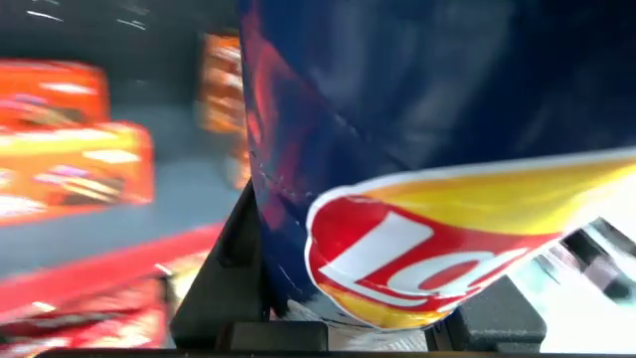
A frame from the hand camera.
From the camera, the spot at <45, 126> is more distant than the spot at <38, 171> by 96 mm.
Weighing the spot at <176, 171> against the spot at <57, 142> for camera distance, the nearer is the spot at <57, 142>.
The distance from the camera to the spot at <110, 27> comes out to 451 mm.
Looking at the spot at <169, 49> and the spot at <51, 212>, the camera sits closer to the spot at <51, 212>.
